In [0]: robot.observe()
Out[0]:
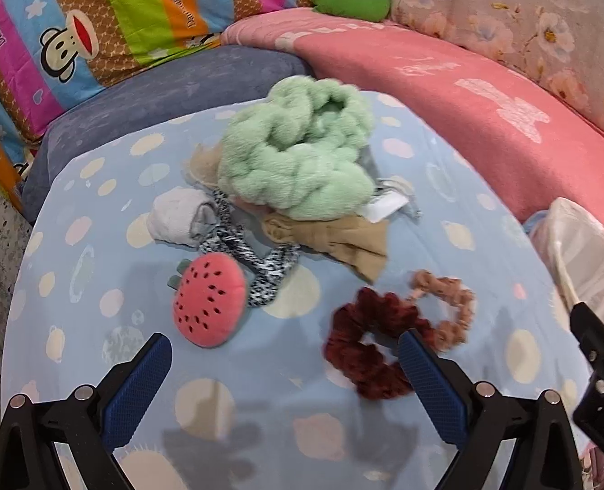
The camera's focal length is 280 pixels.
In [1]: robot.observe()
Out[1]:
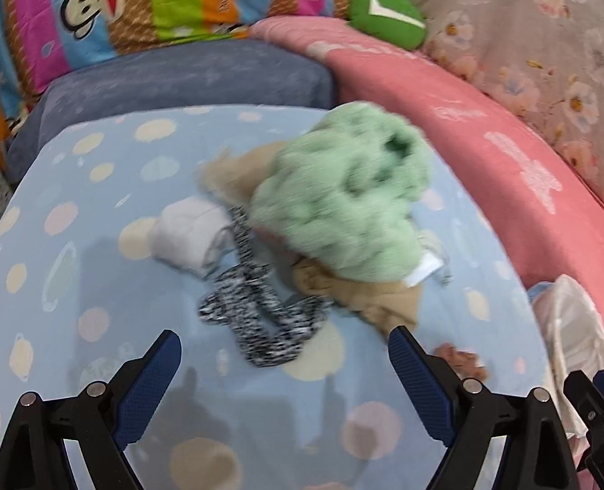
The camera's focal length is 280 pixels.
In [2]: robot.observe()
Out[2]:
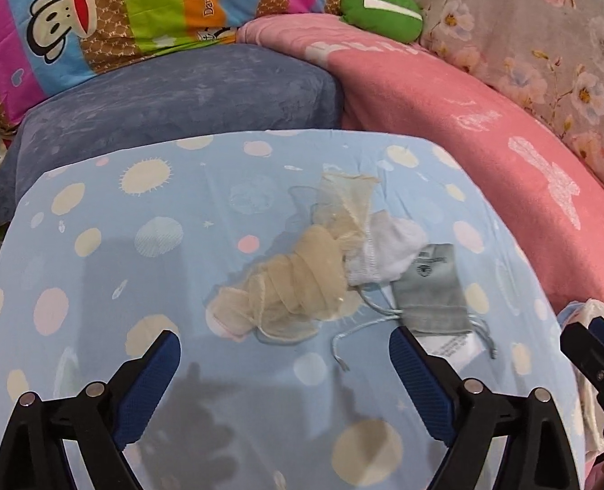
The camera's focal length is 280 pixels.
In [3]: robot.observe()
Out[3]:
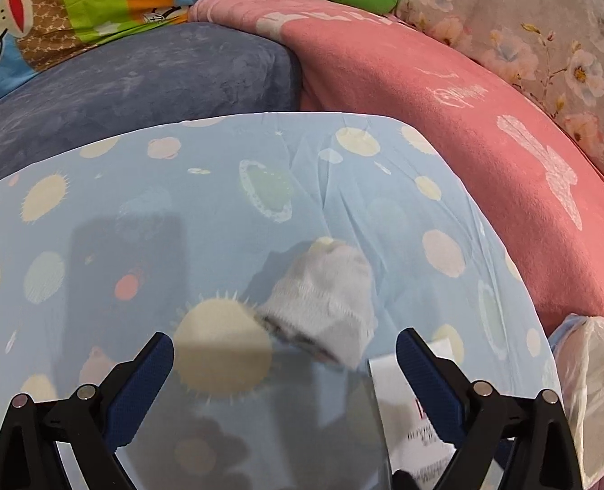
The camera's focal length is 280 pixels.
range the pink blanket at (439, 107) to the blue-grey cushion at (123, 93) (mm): 467
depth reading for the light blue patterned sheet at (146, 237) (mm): 180
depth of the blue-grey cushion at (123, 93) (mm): 312
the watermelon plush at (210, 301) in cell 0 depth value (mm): 190
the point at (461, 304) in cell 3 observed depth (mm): 198
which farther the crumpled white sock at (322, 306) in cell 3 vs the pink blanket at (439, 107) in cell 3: pink blanket
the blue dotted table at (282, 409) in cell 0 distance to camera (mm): 175
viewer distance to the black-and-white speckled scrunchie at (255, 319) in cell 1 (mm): 180
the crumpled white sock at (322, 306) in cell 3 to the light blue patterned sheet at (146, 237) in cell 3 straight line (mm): 136
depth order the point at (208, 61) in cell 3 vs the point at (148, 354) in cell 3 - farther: point at (208, 61) in cell 3
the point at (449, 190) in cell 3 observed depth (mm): 276
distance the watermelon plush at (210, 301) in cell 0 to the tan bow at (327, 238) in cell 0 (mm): 106
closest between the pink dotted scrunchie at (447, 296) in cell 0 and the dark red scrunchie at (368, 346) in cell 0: dark red scrunchie
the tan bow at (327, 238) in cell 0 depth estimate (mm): 229
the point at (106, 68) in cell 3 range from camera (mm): 359
